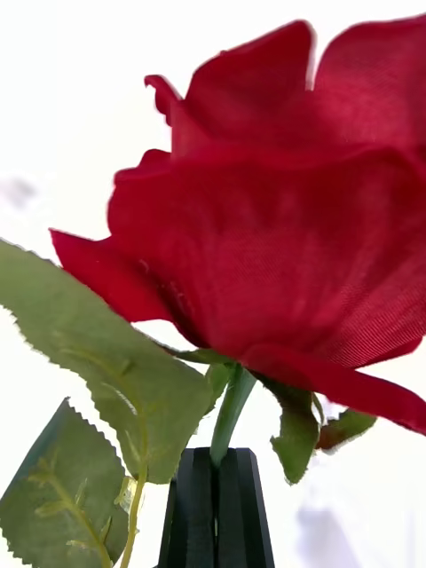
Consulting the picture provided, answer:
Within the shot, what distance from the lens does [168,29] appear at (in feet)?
0.832

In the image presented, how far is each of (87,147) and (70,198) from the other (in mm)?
39

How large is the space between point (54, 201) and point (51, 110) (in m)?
0.064

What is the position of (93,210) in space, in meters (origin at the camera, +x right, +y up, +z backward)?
(-0.082, 0.053, -0.248)

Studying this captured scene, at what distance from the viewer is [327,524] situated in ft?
0.953

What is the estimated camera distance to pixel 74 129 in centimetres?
24.7

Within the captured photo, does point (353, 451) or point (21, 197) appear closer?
point (21, 197)

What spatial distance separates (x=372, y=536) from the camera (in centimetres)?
27.0

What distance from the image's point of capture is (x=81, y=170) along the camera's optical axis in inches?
9.80

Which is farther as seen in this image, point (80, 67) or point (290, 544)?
point (290, 544)

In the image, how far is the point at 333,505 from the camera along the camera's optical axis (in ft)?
0.950

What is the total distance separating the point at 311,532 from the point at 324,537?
0.011 m

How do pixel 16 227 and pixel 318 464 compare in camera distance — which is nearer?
pixel 16 227

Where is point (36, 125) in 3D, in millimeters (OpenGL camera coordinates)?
(-120, 112, -242)

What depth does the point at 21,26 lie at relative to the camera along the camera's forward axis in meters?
0.235

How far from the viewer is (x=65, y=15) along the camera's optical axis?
240 millimetres

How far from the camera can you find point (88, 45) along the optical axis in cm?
24.4

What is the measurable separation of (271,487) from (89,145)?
30.4cm

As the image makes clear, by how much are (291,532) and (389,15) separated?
1.447 feet

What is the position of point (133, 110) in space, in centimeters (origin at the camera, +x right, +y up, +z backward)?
(-5.5, 12.8, -25.3)

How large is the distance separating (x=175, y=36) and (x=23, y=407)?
29.1 cm
